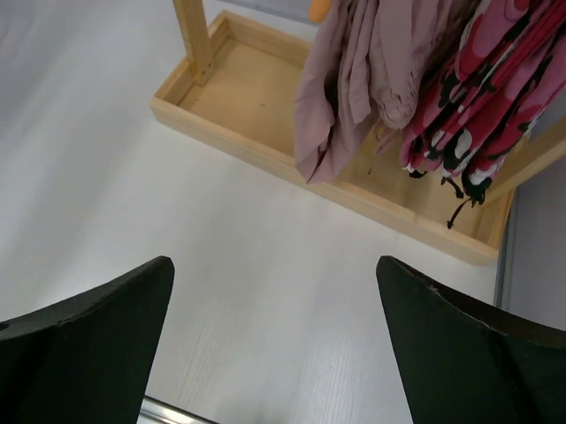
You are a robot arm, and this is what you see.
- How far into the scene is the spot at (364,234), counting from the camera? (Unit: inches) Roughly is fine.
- 21 inches.
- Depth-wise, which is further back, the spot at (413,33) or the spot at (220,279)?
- The spot at (220,279).
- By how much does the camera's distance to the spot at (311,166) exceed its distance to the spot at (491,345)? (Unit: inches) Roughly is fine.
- 13 inches.
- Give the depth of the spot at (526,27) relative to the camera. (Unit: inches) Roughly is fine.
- 9 inches.
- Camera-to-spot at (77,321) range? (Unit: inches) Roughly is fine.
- 3 inches.
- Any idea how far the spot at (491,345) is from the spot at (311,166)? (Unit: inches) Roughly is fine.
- 14 inches.
